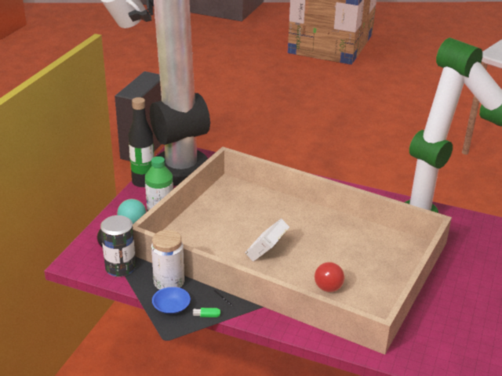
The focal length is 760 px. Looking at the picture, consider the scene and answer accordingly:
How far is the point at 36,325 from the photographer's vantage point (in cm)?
205.4

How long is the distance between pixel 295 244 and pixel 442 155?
38.5cm

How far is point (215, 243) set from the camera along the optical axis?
5.705 ft

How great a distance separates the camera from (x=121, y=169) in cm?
313.3

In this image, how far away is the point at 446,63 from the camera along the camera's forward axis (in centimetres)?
162.7

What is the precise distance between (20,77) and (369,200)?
2.547 meters

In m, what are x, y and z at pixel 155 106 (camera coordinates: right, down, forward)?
(-0.232, -0.200, 1.860)

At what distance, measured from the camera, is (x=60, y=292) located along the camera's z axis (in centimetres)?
213.7

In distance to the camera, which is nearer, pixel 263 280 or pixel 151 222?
pixel 263 280

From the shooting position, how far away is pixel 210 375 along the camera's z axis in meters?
2.229

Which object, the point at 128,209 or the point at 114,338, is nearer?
the point at 128,209

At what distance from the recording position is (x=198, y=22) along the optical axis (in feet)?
14.642

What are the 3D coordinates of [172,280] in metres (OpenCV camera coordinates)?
(-0.162, 0.193, 1.584)

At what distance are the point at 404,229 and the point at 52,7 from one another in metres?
3.433

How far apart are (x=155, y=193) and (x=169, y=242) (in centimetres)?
25.5

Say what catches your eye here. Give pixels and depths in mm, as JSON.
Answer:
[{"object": "plug", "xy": [207, 312], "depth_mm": 1536}, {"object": "box", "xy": [267, 240], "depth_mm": 1641}]

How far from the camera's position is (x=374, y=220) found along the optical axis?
71.48 inches

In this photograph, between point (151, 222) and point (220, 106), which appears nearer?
point (151, 222)
